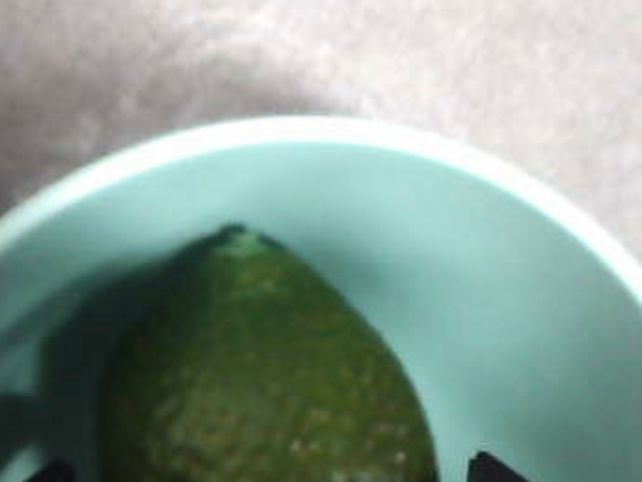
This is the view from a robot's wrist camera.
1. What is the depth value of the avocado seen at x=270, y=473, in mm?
100
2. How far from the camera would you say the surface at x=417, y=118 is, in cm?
17.5
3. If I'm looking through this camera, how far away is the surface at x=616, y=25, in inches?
7.3
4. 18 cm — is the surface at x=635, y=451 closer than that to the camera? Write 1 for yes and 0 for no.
1
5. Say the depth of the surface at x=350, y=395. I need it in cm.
10.8
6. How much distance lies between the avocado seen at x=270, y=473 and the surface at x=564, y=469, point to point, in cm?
6.5
